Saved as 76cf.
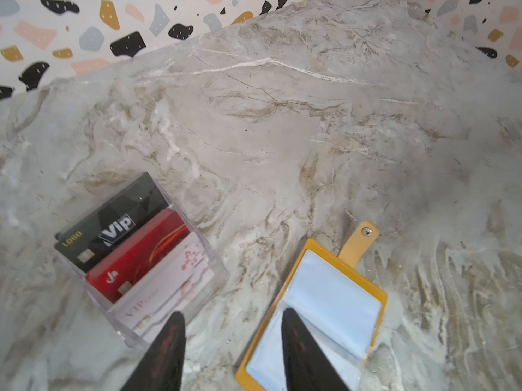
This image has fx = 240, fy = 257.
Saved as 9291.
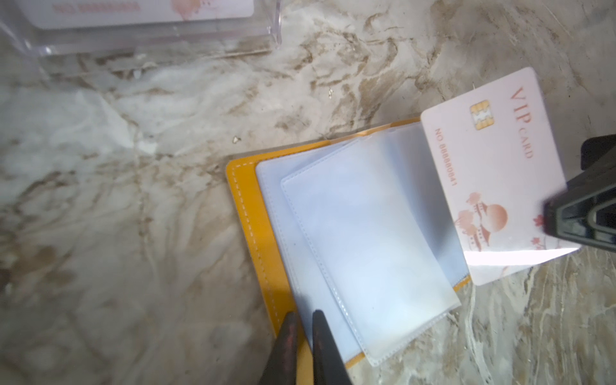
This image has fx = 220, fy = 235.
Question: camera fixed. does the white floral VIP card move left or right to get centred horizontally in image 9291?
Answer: left

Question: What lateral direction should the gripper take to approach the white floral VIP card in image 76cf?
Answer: left

